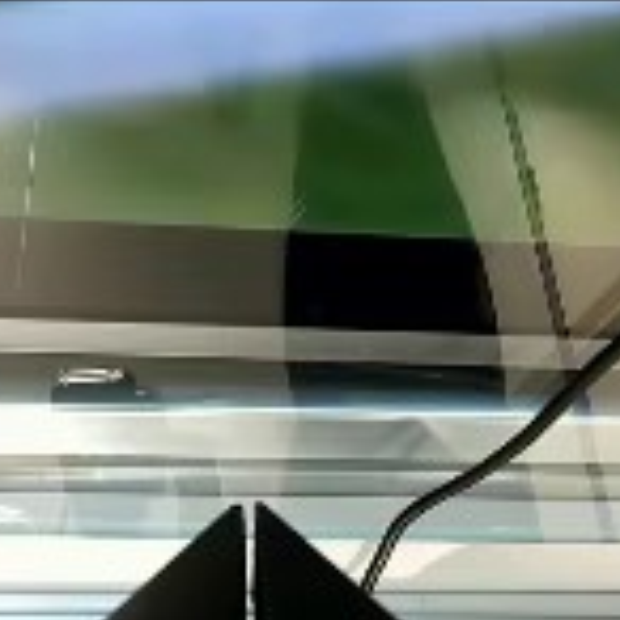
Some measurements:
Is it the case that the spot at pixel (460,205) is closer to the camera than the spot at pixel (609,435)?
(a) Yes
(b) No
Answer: (a) Yes
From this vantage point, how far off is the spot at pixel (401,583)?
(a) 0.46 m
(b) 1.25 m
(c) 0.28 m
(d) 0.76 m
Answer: (a) 0.46 m
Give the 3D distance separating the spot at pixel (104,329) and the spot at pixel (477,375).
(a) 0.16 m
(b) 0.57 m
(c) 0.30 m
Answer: (a) 0.16 m
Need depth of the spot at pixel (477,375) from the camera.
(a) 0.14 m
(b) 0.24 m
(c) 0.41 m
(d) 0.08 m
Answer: (c) 0.41 m
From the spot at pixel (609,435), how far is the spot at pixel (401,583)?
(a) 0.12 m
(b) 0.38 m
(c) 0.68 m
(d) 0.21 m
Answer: (a) 0.12 m
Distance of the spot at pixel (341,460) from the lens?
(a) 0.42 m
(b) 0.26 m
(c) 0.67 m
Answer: (a) 0.42 m
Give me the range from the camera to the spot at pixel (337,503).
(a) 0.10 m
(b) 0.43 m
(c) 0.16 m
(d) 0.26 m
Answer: (b) 0.43 m
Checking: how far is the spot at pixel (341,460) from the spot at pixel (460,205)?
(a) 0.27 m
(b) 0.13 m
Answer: (b) 0.13 m
